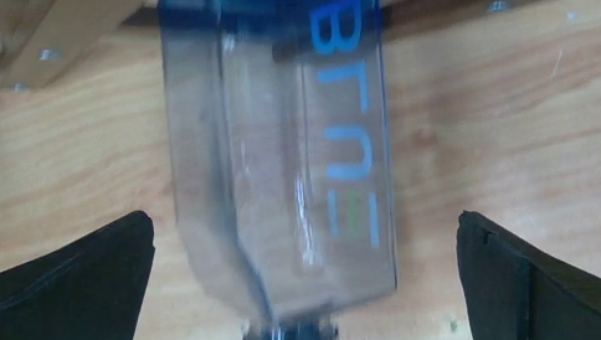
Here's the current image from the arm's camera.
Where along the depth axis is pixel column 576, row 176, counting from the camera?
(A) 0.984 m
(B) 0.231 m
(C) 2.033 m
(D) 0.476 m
(B) 0.231 m
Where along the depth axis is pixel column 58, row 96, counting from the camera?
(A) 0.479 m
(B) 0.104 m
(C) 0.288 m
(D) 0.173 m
(C) 0.288 m
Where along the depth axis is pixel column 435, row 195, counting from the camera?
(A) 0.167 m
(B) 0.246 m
(B) 0.246 m
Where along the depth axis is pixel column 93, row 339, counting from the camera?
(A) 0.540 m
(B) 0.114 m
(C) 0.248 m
(B) 0.114 m
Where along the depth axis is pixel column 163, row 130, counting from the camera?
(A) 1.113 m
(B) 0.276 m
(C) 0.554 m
(B) 0.276 m
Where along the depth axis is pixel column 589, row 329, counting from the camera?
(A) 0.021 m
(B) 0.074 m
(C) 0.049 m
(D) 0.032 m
(B) 0.074 m
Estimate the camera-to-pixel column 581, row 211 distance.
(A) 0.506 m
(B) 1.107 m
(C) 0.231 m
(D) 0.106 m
(C) 0.231 m
